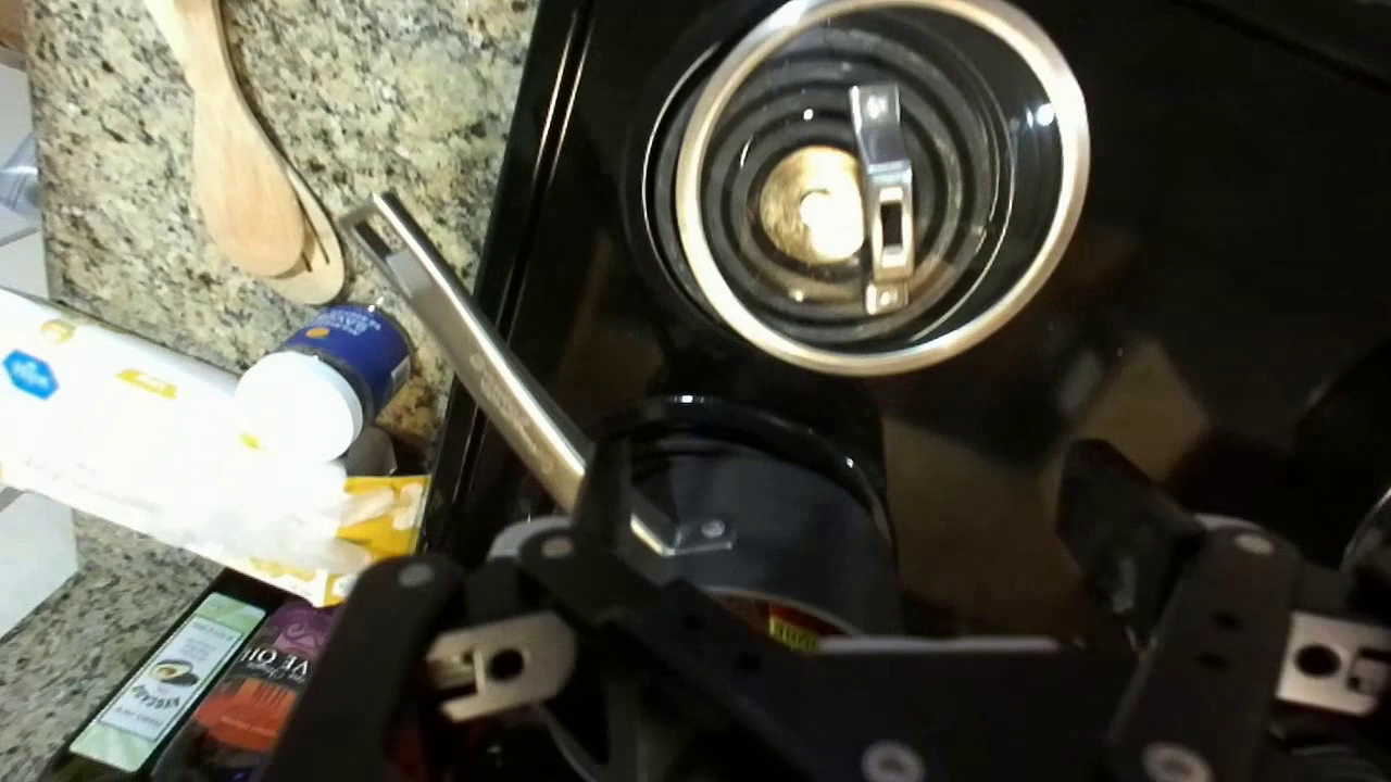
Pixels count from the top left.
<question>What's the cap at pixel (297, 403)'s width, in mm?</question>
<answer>65</answer>
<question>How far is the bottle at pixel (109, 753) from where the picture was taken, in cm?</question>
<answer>47.8</answer>
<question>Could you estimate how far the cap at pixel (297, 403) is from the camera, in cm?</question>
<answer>43.3</answer>
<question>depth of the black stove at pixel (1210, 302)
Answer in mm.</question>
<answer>374</answer>
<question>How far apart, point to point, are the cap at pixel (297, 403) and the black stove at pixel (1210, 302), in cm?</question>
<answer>46.4</answer>
